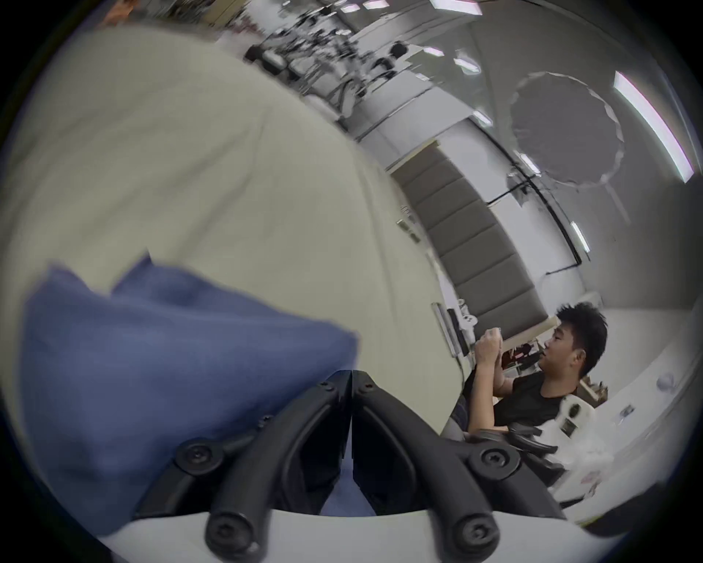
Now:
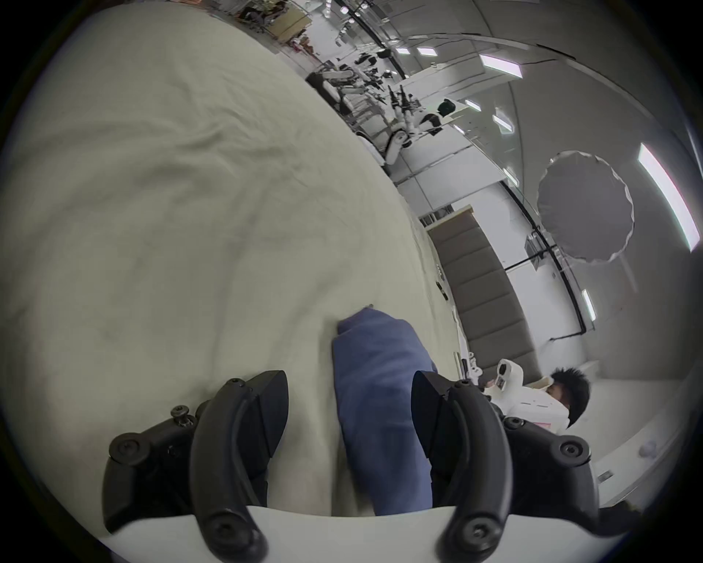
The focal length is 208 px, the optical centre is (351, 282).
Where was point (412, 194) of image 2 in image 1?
[375, 144]
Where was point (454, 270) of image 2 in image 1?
[427, 208]
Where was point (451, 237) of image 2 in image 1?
[418, 174]
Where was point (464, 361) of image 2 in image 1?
[450, 311]
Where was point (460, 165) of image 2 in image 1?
[423, 107]
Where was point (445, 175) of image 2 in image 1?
[409, 120]
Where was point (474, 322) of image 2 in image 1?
[459, 263]
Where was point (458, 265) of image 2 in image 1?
[429, 203]
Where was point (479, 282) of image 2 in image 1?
[457, 217]
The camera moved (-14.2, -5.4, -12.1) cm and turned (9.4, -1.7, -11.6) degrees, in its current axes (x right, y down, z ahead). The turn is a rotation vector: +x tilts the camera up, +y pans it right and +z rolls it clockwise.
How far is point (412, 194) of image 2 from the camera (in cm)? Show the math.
Match in image 1: (375, 144)
Lens distortion: too large to triangulate
Depth by eye ≈ 310.2 cm
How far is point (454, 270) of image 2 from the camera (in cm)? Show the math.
Match in image 1: (427, 208)
Lens distortion: too large to triangulate
Depth by eye ≈ 114.5 cm
